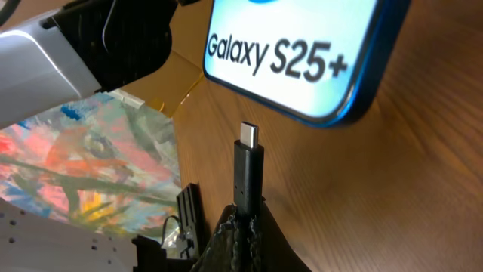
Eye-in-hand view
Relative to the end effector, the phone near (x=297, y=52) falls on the right.
